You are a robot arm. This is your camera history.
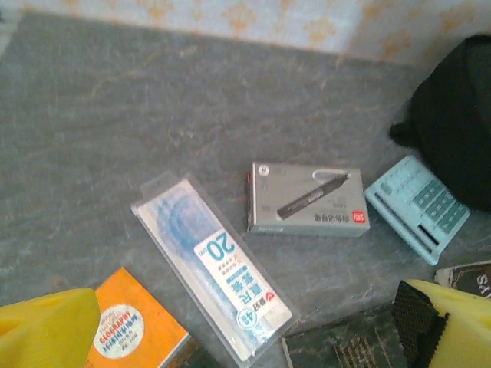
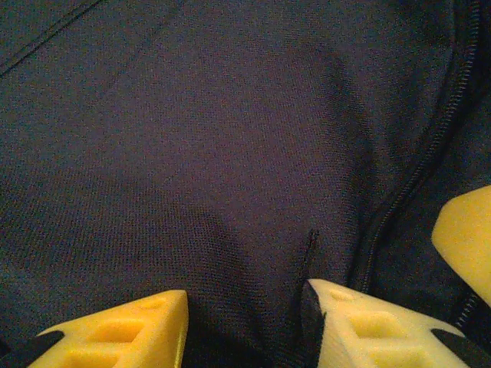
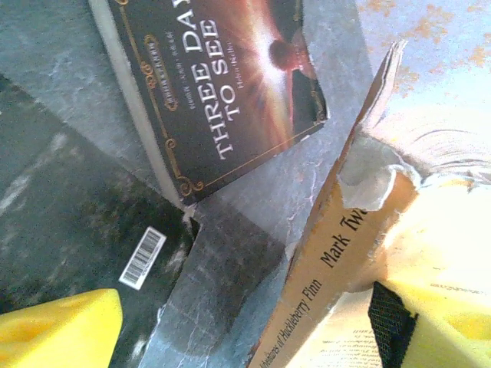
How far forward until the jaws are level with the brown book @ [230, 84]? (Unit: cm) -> 14.2
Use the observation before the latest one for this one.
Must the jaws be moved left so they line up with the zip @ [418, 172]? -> No
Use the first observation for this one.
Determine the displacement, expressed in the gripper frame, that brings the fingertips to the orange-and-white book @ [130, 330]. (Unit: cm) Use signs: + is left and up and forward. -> [+11.8, -19.8, +14.2]
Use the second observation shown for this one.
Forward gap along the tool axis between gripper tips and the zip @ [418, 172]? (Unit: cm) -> 4.5
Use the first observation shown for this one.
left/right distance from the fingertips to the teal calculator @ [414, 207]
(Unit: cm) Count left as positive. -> -22.8
